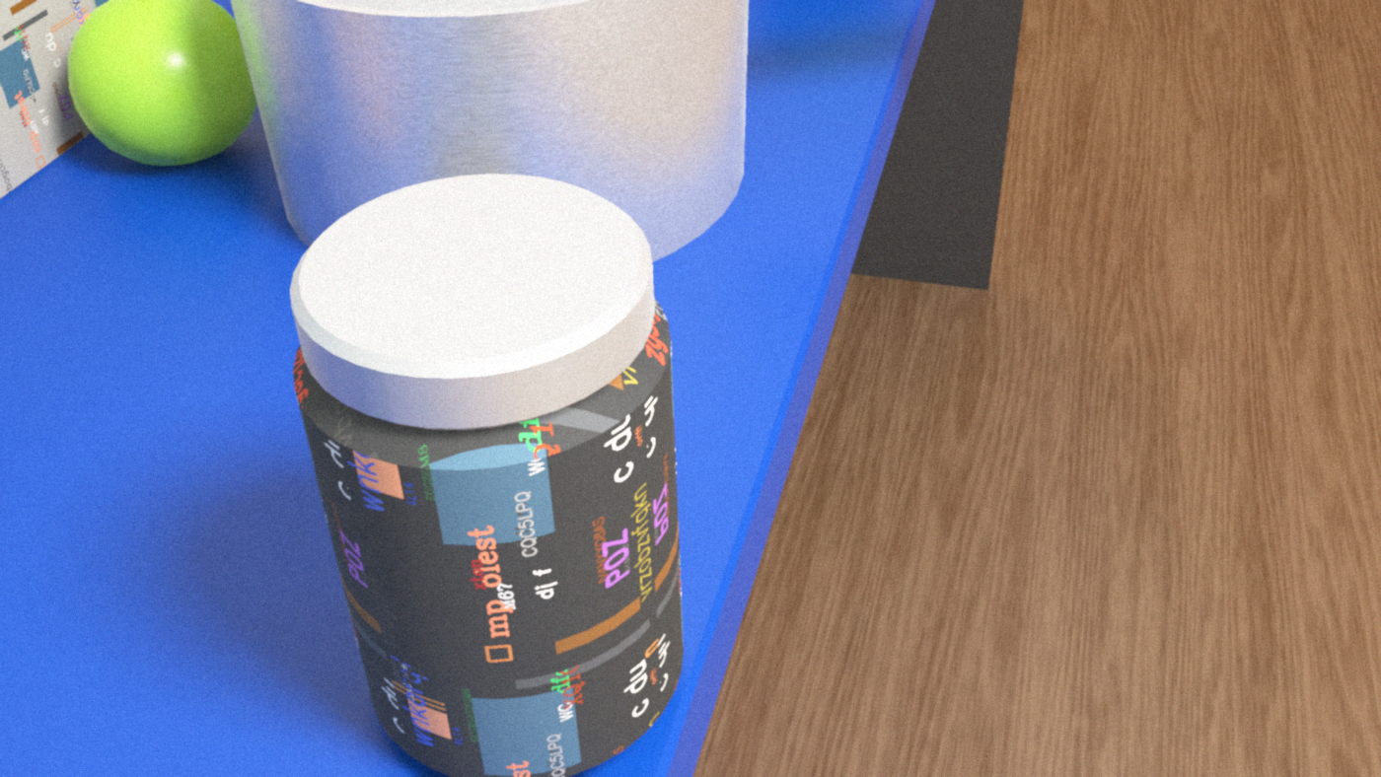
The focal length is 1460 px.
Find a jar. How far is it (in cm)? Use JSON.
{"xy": [497, 468], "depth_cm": 25.4}
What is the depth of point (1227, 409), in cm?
179.9
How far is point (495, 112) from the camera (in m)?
0.421
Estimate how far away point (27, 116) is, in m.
0.521
